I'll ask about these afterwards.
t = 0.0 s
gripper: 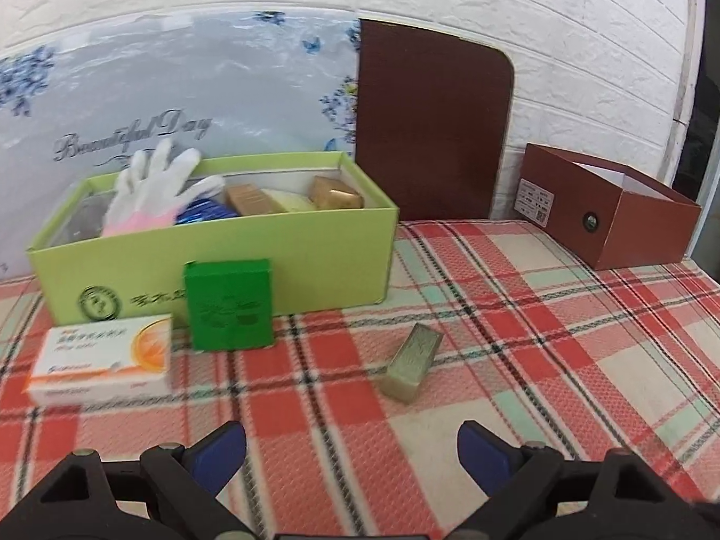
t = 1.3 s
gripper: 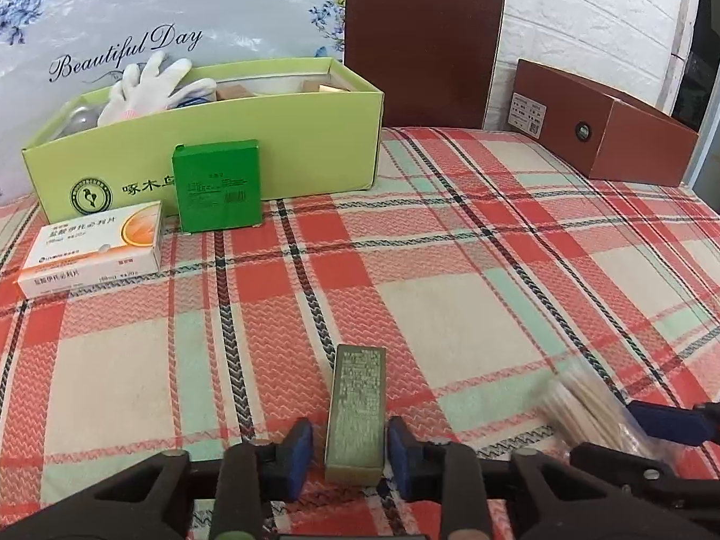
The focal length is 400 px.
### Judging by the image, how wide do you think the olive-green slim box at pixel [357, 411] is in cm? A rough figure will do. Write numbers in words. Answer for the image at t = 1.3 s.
Two centimetres

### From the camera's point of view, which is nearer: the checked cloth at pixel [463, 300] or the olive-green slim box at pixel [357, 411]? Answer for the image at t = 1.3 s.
The olive-green slim box

